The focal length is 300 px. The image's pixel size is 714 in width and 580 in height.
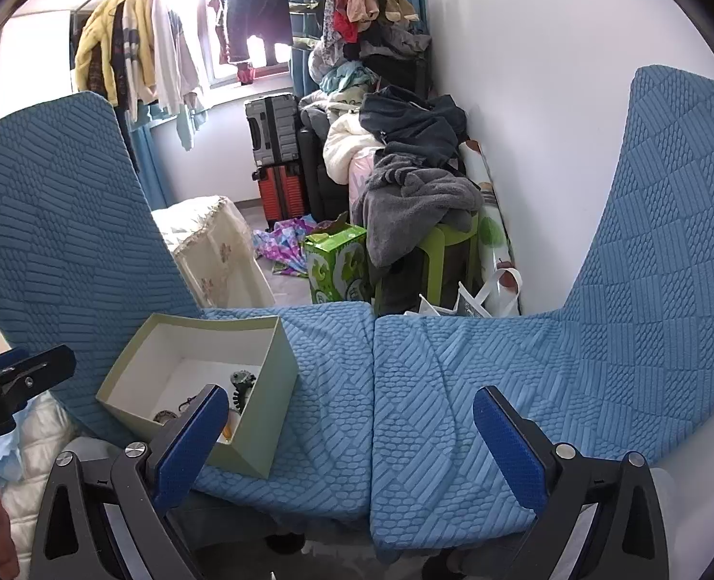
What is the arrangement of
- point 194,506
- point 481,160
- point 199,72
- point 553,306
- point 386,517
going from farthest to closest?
1. point 199,72
2. point 481,160
3. point 553,306
4. point 194,506
5. point 386,517

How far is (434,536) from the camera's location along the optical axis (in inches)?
8.63

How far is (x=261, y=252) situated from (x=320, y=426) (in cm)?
125.7

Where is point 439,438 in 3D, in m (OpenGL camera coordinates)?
(0.103, -0.180, -0.318)

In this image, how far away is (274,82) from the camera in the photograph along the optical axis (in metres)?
1.587

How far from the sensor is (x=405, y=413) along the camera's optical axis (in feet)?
1.148

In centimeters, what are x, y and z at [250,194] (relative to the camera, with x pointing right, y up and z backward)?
(-86.4, 78.7, -221.2)

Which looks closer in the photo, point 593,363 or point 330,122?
point 593,363

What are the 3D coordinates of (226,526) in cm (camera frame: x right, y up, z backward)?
(-22.0, -40.2, -34.3)

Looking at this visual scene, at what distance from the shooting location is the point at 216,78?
1568mm

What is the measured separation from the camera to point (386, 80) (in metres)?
1.167

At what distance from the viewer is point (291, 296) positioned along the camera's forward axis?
124.5 cm

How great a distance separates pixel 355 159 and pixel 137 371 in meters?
1.000

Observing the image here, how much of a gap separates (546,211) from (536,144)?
178 mm

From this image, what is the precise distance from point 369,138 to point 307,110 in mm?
593

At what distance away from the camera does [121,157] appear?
1.085 feet

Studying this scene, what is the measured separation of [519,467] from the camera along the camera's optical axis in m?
0.067

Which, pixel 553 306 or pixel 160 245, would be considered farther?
pixel 553 306

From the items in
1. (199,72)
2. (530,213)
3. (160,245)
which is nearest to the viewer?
(160,245)

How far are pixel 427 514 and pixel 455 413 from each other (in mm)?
141

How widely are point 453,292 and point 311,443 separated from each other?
0.639 metres

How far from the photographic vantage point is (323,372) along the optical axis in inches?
16.11

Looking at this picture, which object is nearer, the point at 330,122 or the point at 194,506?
the point at 194,506
